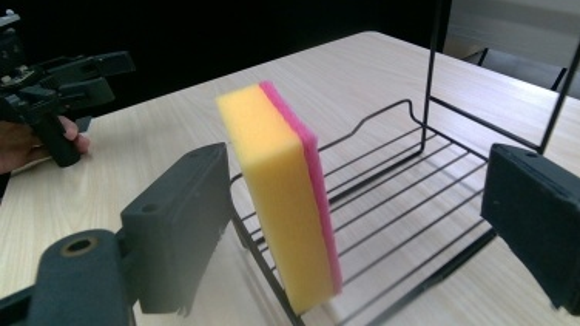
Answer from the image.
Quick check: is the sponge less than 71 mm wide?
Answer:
Yes
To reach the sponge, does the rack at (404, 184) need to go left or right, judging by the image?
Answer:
left
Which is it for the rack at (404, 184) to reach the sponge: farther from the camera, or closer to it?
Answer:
closer
